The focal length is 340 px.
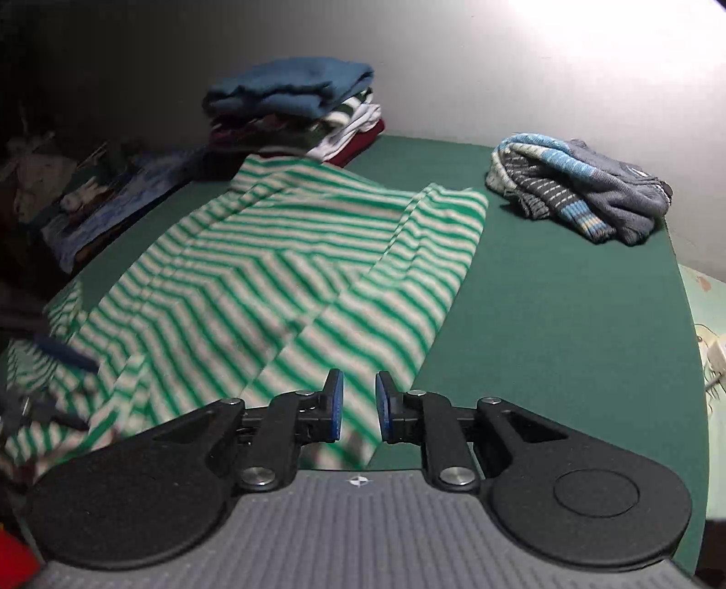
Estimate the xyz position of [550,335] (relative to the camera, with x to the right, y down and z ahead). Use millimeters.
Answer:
(151, 33, 243)

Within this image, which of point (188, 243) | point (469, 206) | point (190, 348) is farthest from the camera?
point (188, 243)

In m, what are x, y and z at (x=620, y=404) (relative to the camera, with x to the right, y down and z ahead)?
(0.191, 0.082, 0.189)

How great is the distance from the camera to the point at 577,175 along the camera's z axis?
0.318 meters

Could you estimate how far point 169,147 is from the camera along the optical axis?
2.717 ft

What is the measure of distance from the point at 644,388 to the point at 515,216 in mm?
243

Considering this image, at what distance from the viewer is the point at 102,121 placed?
0.885 metres

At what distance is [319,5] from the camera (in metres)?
0.447

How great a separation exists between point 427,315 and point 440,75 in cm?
44.9

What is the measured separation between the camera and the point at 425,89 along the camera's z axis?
0.504m

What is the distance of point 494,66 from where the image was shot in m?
0.426

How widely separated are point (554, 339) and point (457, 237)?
13.9 centimetres

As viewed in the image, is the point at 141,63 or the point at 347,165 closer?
the point at 347,165

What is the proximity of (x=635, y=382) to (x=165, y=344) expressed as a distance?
15.17 inches

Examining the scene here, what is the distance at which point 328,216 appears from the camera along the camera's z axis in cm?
39.0

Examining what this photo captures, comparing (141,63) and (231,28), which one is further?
(141,63)

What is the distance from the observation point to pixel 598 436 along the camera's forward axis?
0.177 metres

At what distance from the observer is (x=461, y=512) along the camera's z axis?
0.045 m

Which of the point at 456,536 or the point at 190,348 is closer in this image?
the point at 456,536

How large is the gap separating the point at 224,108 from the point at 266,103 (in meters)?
0.084

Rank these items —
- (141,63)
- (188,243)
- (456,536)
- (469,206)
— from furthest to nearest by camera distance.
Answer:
1. (141,63)
2. (188,243)
3. (469,206)
4. (456,536)

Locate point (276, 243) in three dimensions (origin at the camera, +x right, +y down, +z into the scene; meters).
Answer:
(-0.094, -0.056, 0.362)

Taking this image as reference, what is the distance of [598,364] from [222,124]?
56.2 cm
